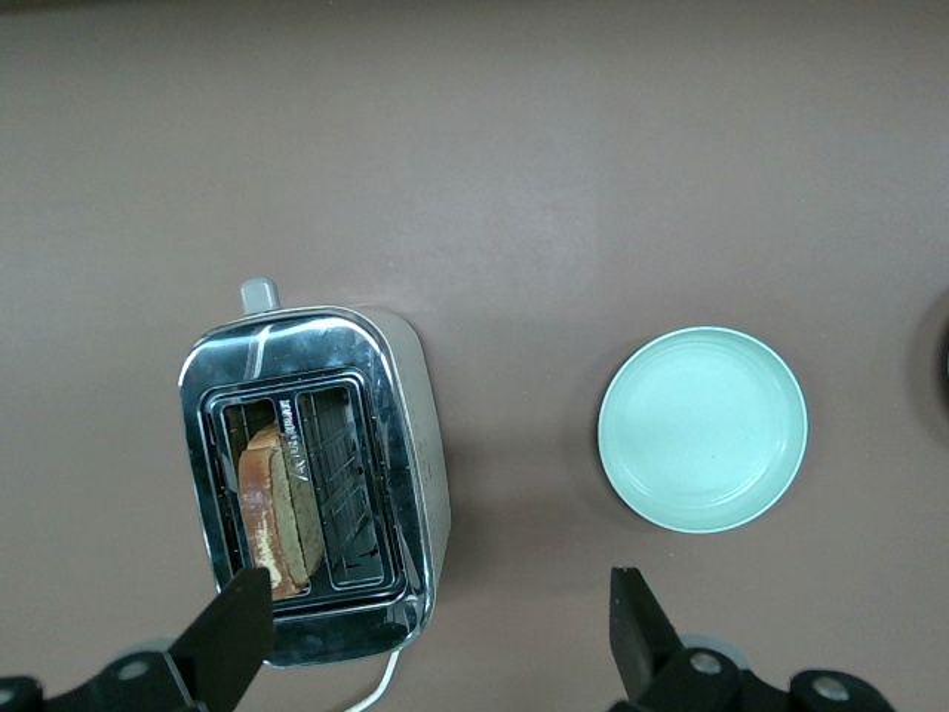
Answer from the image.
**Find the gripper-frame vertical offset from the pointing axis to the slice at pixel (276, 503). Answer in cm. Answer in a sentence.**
Move the gripper 4.2 centimeters down.

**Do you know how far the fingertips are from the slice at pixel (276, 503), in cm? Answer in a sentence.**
I'd put it at 22.6 centimeters.

